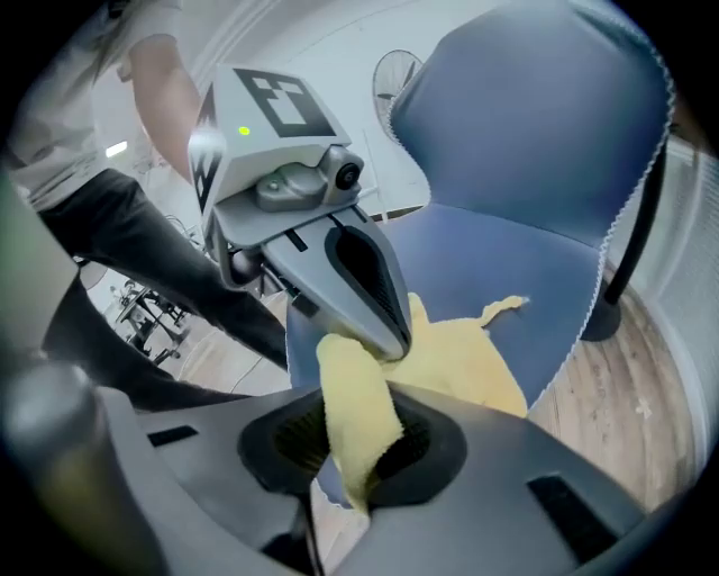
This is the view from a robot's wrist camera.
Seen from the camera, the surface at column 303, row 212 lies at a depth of 87 millimetres.
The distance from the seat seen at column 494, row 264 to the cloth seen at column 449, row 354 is 131 millimetres.
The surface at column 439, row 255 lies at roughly 220 millimetres from the camera.
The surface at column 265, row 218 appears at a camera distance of 75 millimetres.
